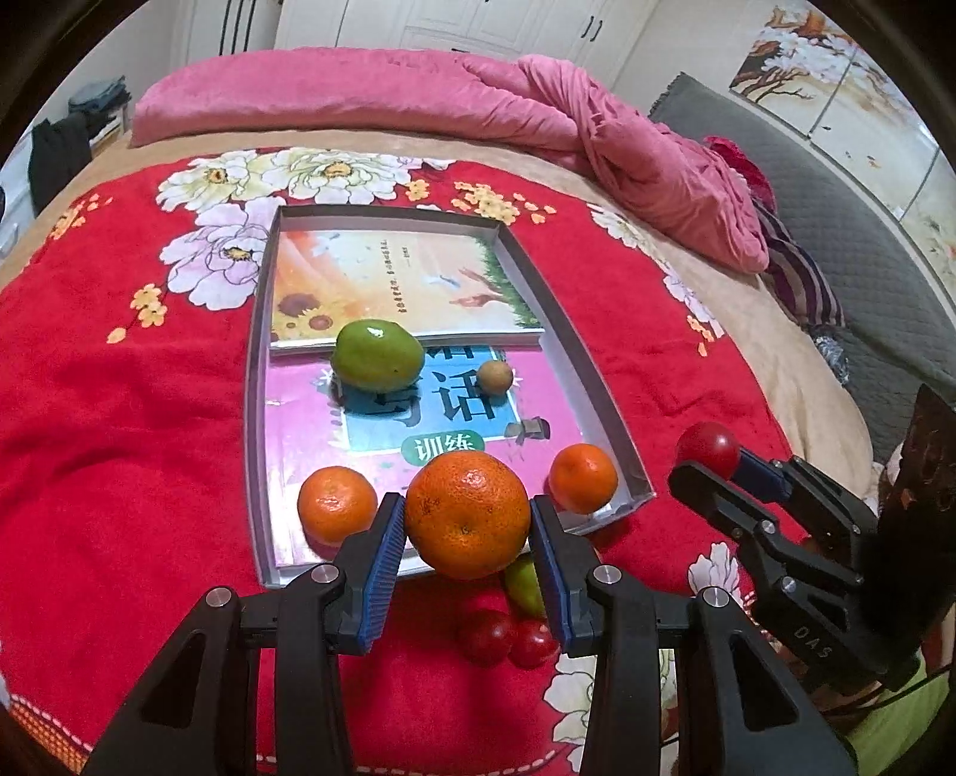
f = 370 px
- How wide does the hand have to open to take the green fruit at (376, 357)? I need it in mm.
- 51 millimetres, roughly.
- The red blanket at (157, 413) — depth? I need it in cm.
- 16.5 centimetres, roughly.
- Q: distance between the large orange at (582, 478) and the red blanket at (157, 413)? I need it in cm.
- They're about 25.9 centimetres apart.
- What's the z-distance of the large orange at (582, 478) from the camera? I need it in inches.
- Maybe 7.8 inches.
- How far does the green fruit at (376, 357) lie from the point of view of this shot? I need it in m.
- Estimated at 0.195 metres.
